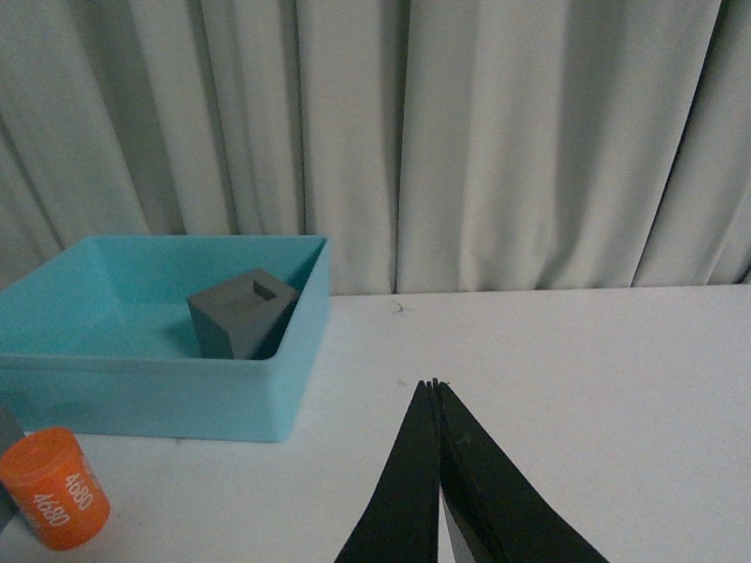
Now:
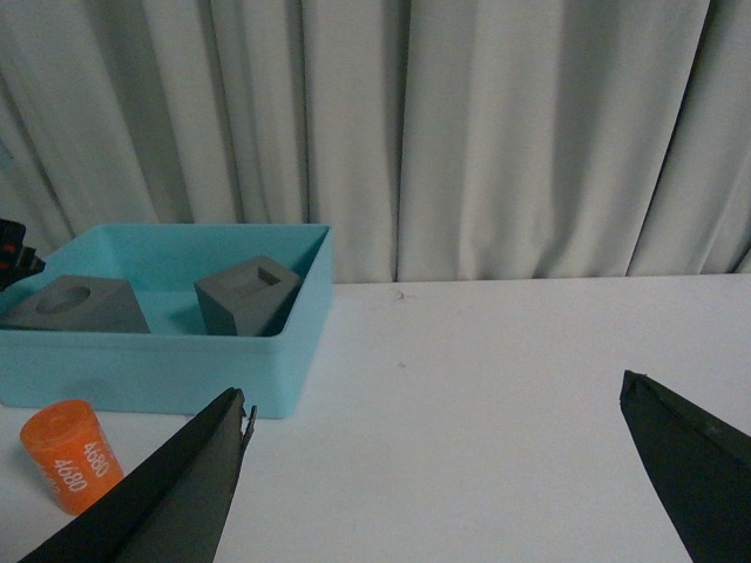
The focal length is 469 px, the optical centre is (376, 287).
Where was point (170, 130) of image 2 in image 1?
[161, 139]
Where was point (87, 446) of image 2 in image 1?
[69, 478]
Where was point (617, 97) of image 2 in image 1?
[624, 104]
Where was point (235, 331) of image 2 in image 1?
[229, 348]
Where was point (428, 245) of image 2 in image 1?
[429, 256]
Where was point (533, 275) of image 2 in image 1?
[536, 286]
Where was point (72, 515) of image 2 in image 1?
[54, 550]
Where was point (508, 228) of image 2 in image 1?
[511, 237]
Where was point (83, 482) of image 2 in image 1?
[65, 516]
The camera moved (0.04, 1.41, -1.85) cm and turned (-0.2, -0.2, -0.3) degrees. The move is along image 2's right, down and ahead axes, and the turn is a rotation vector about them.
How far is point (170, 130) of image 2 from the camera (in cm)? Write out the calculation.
In image 1: (161, 139)
Lens distortion: small
Corrected for the turn = (161, 139) rotated by (0.2, 0.2, 0.3) degrees = (164, 136)
Disparity in x = 164 - 170 = -6 px, too small to triangulate
Estimated depth ~ 55.6 cm
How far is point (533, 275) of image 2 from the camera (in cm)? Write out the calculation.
In image 1: (536, 286)
Lens distortion: small
Corrected for the turn = (536, 286) rotated by (0.2, 0.2, 0.3) degrees = (538, 285)
Disparity in y = 285 - 275 = 10 px
Pixels from centre = 285 - 287 = -2 px
Depth = (focal length * move down - pixels from centre * move ahead) / disparity = (469 * 1.41 - (-2) * (-1.85)) / 10 = (661.29 - 3.7) / 10 = 657.59 / 10 = 65.8 cm
